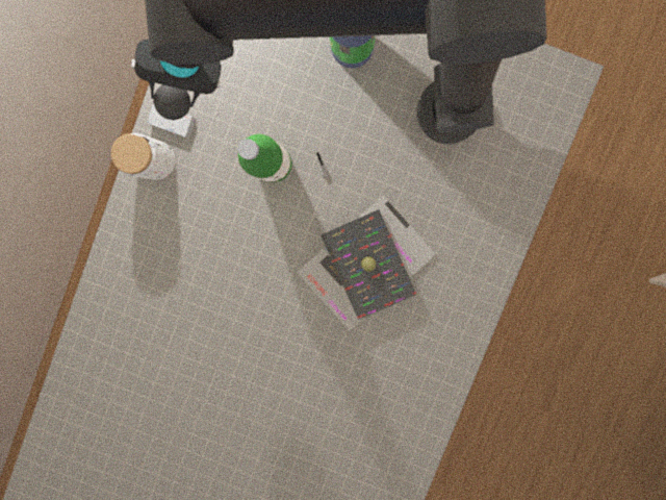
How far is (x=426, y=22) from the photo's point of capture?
19.92 inches

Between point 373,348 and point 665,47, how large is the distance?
151.0 centimetres

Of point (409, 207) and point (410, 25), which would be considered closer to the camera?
point (410, 25)

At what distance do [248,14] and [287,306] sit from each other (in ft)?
2.37

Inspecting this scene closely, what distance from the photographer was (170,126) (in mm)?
1188

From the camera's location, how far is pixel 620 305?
199.3cm

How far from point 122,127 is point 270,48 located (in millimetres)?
1004

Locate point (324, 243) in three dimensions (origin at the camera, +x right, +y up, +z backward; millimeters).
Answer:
(-18, 14, -1186)

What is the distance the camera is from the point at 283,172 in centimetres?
113.1

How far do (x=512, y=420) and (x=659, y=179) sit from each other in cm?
95.4

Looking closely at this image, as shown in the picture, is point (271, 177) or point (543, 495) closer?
point (271, 177)

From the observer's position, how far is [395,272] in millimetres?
1185

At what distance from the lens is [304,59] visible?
119.7 centimetres

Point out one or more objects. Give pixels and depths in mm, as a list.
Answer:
- bottle [264, 158]: 984 mm
- book [360, 281]: 1188 mm
- box [172, 126]: 1188 mm
- ball [172, 102]: 873 mm

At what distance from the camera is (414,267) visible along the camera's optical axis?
1.21 meters

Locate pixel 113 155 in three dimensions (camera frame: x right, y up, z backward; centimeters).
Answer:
(-40.3, 17.3, -107.5)

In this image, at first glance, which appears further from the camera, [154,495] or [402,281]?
[154,495]

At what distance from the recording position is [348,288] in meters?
1.19
